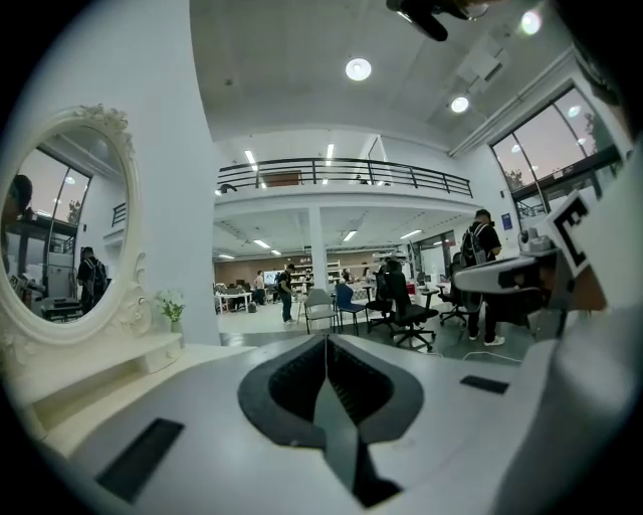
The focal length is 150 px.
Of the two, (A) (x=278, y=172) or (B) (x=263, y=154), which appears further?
(B) (x=263, y=154)

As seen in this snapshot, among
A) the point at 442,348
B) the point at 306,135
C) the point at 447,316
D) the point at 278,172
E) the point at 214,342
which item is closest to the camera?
the point at 214,342

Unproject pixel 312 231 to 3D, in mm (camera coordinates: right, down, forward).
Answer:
(-187, -513, 2775)

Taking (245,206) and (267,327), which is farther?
(267,327)

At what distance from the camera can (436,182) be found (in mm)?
3446

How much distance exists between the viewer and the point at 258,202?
9.120 ft

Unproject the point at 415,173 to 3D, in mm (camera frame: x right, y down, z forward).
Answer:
(2448, -2282, 3333)

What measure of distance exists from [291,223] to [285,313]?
7.628 feet

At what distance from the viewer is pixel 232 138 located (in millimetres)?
3144

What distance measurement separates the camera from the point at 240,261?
215.61 inches

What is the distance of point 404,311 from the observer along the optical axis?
1.673m

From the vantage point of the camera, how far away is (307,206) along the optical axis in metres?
2.867

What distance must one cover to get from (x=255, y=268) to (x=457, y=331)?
607.6 cm

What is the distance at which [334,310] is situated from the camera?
94.47 inches

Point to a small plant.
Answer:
(172, 305)

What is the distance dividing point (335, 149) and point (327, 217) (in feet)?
8.824

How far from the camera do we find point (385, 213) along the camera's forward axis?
3494 mm

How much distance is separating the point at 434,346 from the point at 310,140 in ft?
18.345

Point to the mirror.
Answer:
(59, 231)
